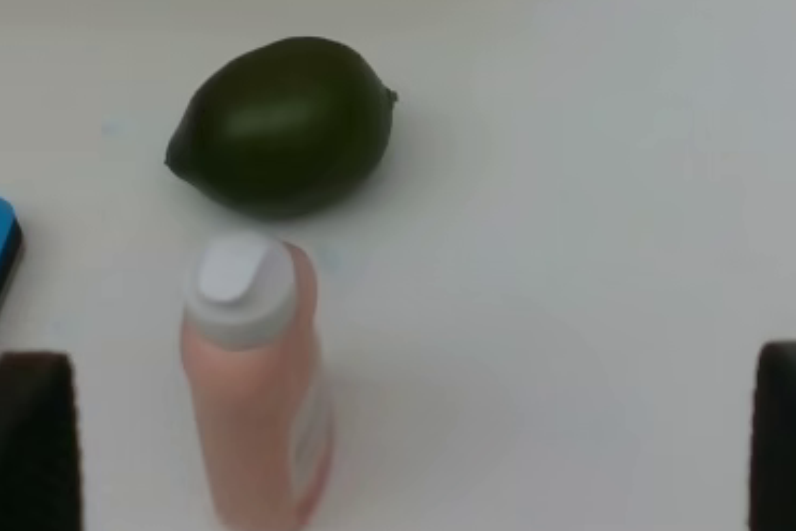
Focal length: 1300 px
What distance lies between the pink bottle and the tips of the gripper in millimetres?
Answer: Something like 198 mm.
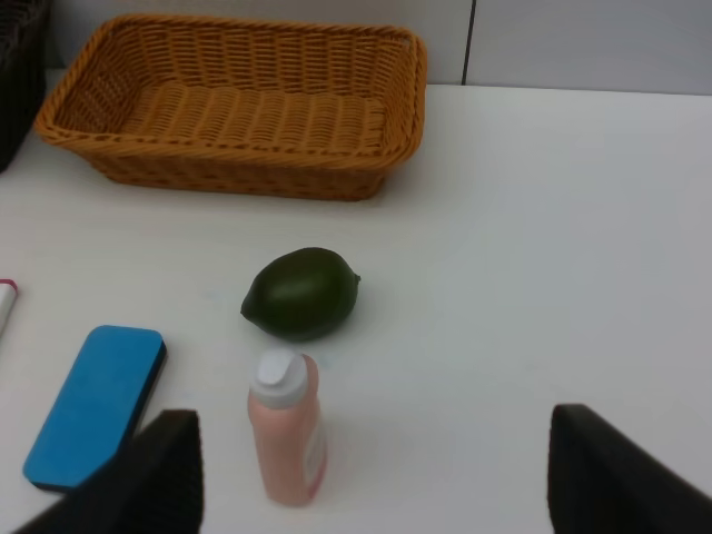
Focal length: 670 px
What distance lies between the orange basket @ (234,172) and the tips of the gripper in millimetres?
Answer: Something like 410 mm.
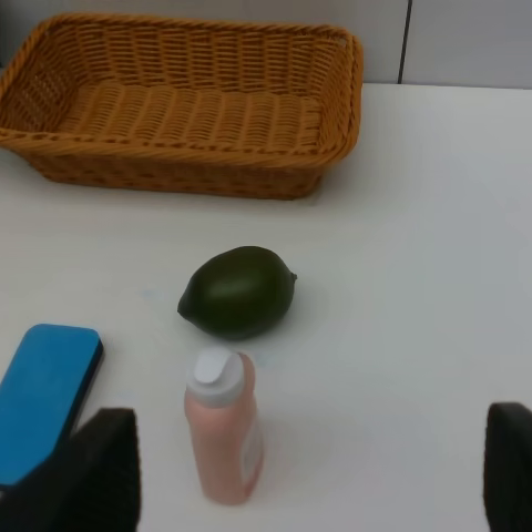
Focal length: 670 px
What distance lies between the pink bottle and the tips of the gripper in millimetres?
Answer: Something like 199 mm.
